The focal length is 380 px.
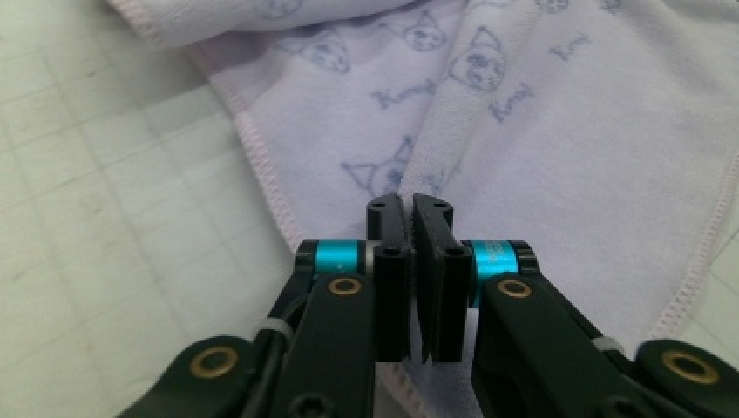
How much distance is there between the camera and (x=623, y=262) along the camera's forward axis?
11.5 centimetres

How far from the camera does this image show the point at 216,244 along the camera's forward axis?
4.43 inches

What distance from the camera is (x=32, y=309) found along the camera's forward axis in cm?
9.9

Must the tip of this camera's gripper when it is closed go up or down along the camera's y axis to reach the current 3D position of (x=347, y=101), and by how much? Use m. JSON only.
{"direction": "up", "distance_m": 0.047}

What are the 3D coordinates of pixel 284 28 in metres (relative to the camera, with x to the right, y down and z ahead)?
(-0.035, -0.075, 0.156)

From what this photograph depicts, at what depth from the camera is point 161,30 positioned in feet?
0.39

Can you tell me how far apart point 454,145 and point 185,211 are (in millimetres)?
89

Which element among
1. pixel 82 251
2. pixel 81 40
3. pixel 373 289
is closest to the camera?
pixel 373 289

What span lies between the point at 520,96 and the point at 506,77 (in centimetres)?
1.1

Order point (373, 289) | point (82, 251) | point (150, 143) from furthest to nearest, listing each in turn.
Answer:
point (150, 143) → point (82, 251) → point (373, 289)

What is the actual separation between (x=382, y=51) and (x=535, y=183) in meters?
0.09

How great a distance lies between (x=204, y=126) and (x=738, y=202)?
0.20 meters

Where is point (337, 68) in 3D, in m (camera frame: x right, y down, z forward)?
(-0.013, -0.056, 0.150)

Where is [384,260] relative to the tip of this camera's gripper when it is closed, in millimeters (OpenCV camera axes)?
(-7, 3, -37)

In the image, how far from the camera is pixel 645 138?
159 millimetres

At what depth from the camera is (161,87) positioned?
0.474ft

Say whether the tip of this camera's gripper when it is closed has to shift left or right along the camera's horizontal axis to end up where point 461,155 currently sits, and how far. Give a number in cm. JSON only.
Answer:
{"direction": "right", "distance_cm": 2.2}

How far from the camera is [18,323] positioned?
0.10m

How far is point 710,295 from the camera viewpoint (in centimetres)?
10.8

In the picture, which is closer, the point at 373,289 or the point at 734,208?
the point at 373,289

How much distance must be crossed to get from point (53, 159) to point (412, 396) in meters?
0.13

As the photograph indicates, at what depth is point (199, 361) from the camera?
5.6cm

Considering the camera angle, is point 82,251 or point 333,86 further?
point 333,86

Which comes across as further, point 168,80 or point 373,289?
point 168,80

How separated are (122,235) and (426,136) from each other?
3.90 inches

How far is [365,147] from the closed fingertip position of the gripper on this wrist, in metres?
0.03

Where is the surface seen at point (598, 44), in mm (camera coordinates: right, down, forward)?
(114, -82, 186)
